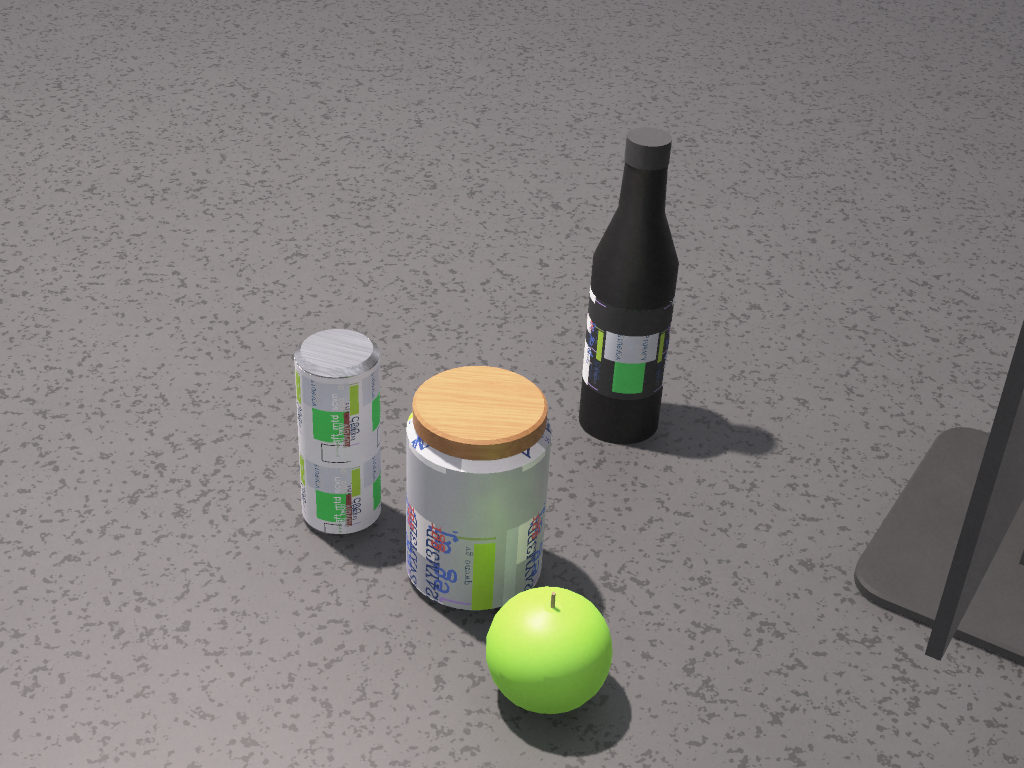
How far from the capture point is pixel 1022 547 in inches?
36.94

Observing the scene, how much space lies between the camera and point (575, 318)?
1.17 metres

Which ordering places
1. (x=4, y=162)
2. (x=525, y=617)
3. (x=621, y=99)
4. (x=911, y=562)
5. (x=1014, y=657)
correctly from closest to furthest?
(x=525, y=617), (x=1014, y=657), (x=911, y=562), (x=4, y=162), (x=621, y=99)

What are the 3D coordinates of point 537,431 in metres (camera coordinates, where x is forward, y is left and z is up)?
(0.820, -0.015, -0.028)

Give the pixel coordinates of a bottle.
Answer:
(631, 301)

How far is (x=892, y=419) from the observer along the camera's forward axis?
1072mm

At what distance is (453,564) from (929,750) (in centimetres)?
29.6

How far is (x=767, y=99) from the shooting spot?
158.0cm

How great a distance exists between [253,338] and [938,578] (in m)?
0.55

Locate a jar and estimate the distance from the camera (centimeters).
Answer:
[476,486], 81.5 centimeters

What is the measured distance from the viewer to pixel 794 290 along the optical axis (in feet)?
4.03

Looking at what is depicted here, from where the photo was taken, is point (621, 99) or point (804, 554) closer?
point (804, 554)

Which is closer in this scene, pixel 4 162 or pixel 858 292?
pixel 858 292

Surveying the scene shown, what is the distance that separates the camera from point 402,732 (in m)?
0.80

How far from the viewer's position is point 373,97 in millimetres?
1534

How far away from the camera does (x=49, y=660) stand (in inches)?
32.58

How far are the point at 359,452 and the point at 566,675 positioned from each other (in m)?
0.21

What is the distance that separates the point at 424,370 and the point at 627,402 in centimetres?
17.8

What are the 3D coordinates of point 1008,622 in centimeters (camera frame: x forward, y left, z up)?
(87.7, -31.1, -14.9)
